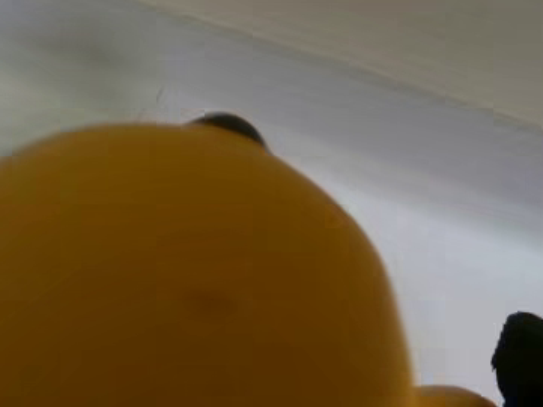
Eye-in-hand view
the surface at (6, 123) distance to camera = 18.5 centimetres
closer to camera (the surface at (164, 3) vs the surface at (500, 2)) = the surface at (500, 2)
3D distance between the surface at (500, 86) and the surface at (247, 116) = 10.7 centimetres
